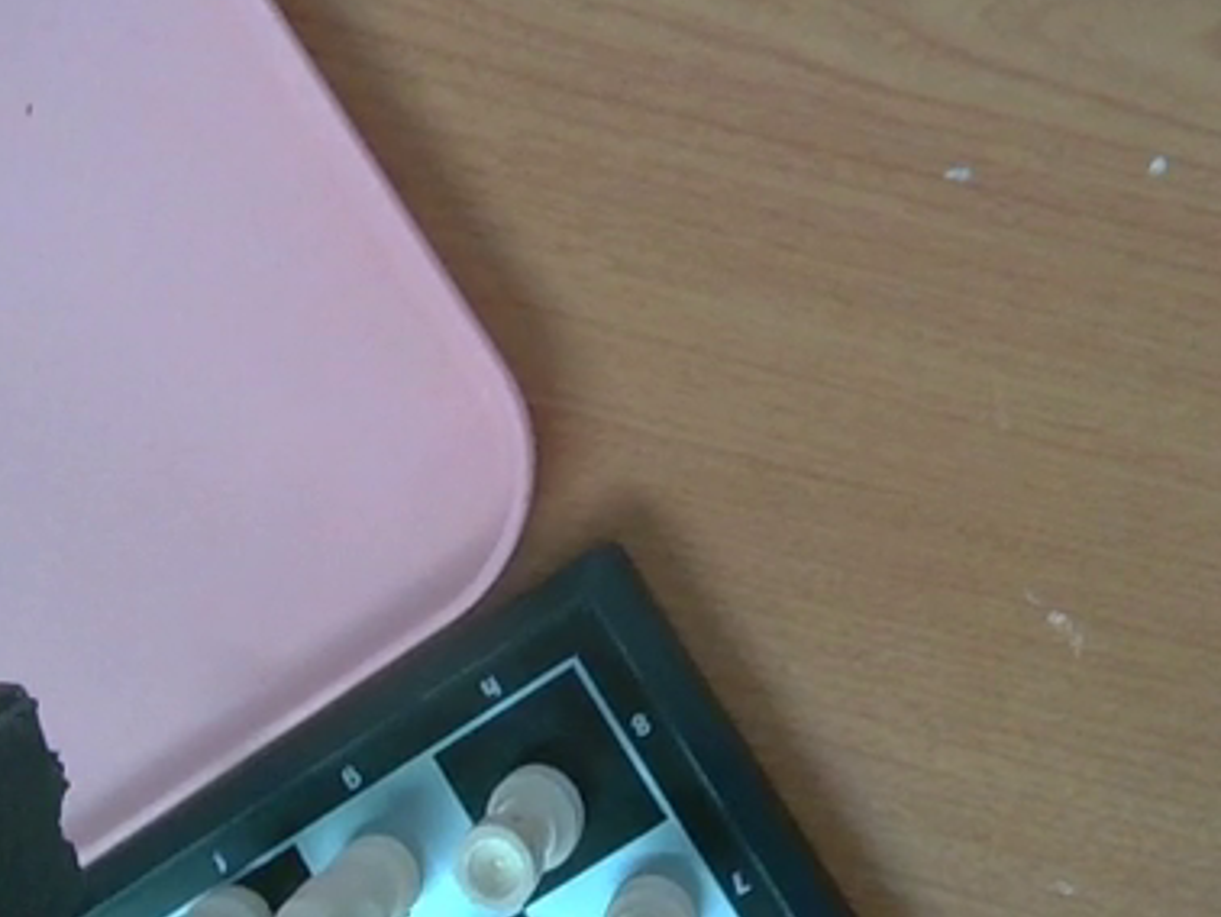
the small cream pawn located at (534, 821) grip opening: 0.014m
distance between the pink tray located at (59, 369) and the small cream pawn located at (534, 821): 0.139m
